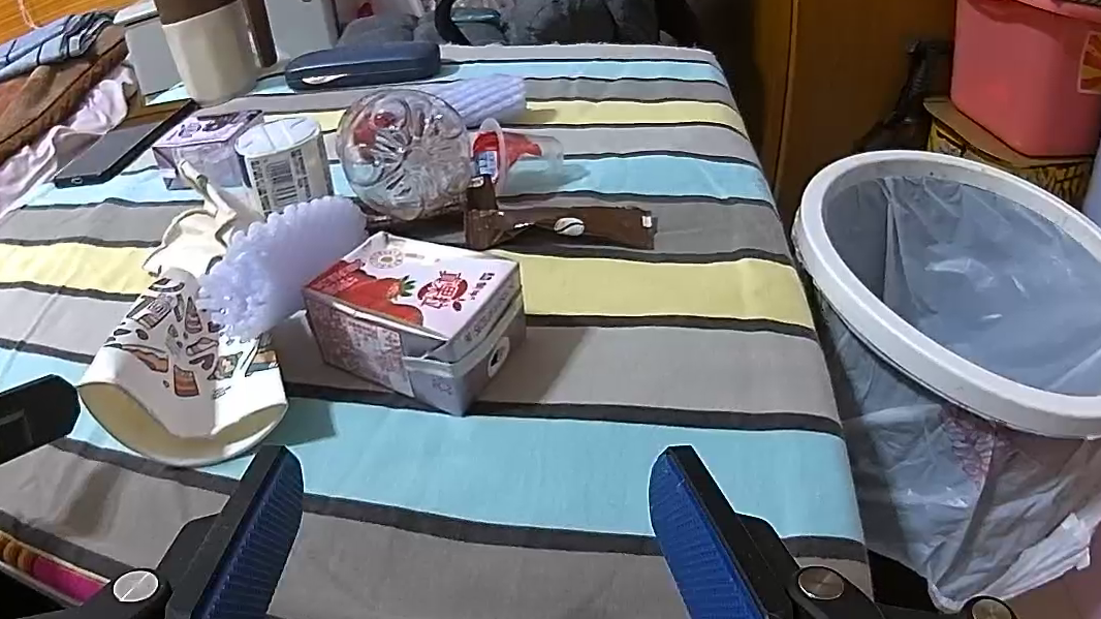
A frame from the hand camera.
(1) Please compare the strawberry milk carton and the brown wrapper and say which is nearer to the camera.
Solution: the strawberry milk carton
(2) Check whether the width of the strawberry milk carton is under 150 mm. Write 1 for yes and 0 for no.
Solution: 1
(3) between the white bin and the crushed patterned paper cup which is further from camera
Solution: the white bin
